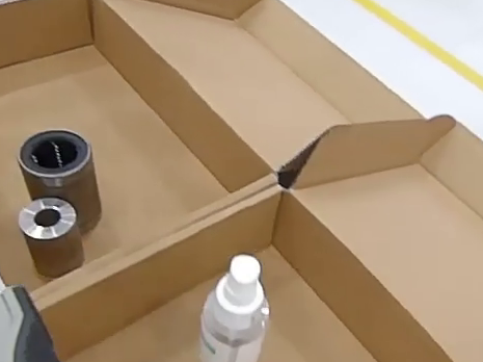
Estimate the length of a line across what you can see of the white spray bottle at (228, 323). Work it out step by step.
Real span ≈ 3.9 cm
Edges: (200, 317), (266, 333)
Apparent span = √((266 − 200)² + (333 − 317)²) = 68 px
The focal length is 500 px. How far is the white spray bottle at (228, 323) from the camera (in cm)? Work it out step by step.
Distance from the camera = focal length × real span / apparent span = 500 × 3.9 / 68 = 28.7 cm
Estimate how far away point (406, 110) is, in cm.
56.3
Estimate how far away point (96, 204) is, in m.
0.402
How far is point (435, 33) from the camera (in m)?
1.885
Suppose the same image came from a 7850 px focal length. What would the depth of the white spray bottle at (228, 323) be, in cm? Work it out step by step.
Distance from the camera = focal length × real span / apparent span = 7850 × 3.9 / 68 = 450.2 cm
